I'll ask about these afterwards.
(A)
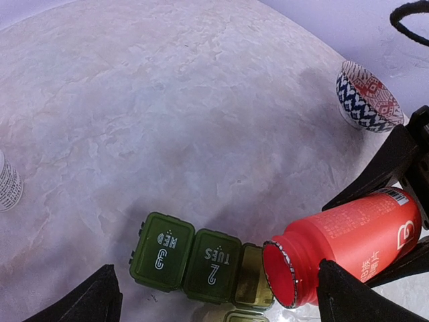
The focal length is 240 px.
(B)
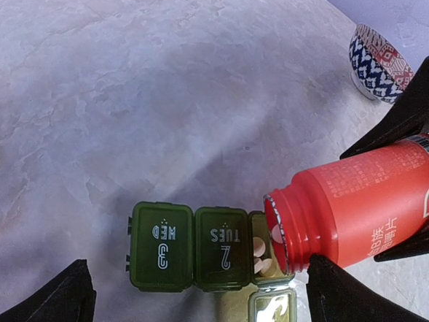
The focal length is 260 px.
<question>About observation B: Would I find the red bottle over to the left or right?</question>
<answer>right</answer>
